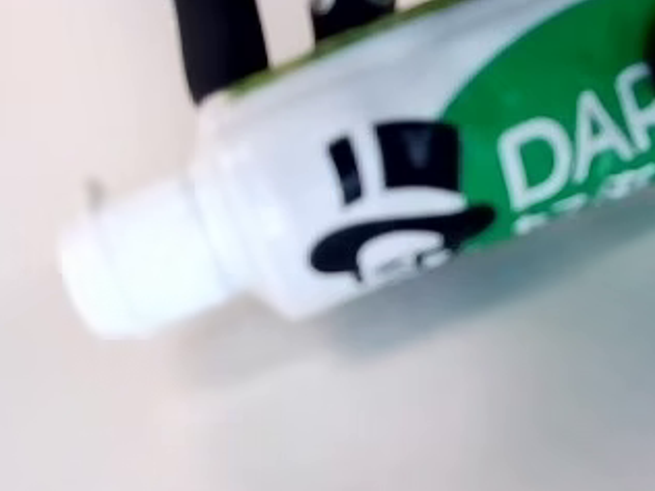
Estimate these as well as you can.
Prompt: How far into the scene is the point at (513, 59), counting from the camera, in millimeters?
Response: The camera is 129mm from the point at (513, 59).

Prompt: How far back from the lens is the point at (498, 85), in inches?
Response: Its depth is about 5.1in.

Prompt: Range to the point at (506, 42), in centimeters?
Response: Close to 12.9cm.

